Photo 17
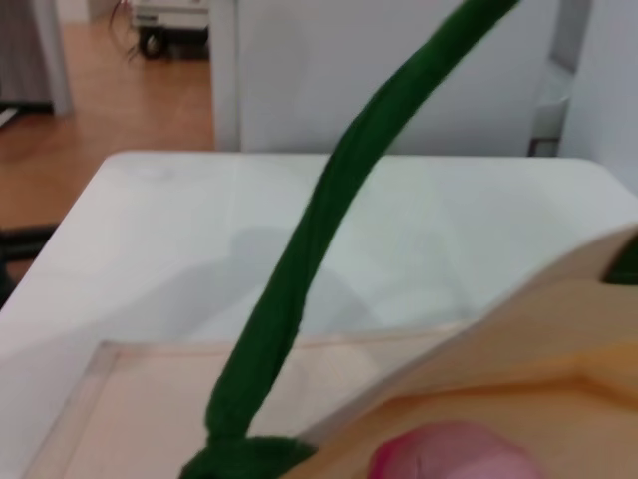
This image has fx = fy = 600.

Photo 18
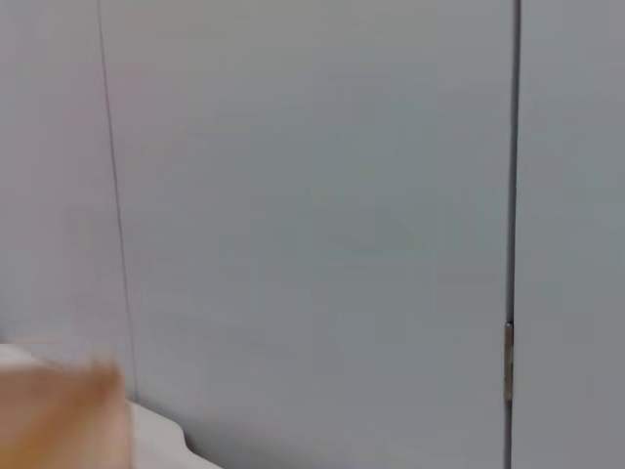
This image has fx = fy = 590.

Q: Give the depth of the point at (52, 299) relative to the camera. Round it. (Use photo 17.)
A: 44 centimetres
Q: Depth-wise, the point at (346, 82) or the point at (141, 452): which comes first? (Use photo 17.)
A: The point at (141, 452)
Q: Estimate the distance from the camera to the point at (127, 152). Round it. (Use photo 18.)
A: 54 centimetres
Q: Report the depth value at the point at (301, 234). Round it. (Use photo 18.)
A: 41 centimetres
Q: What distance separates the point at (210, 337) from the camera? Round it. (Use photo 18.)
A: 51 centimetres
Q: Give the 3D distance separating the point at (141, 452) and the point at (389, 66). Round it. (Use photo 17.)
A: 50 centimetres
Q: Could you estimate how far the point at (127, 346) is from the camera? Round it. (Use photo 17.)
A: 40 centimetres
